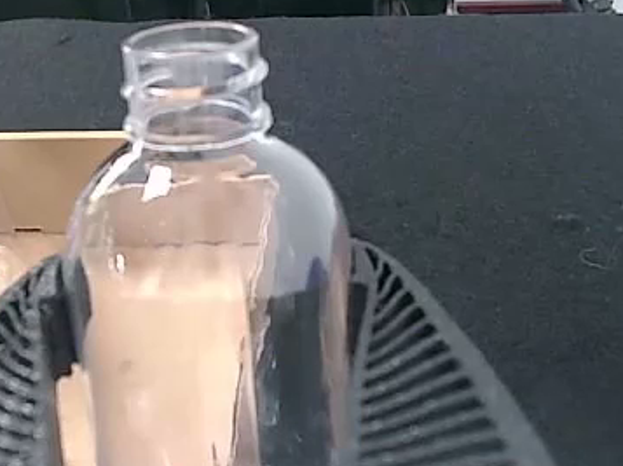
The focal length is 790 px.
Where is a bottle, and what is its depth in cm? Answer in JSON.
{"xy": [212, 241], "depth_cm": 11.1}
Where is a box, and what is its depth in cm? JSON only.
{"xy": [41, 171], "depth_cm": 31.3}
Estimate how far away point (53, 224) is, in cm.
33.1
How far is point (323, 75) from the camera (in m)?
0.409
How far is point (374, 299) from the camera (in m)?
0.110
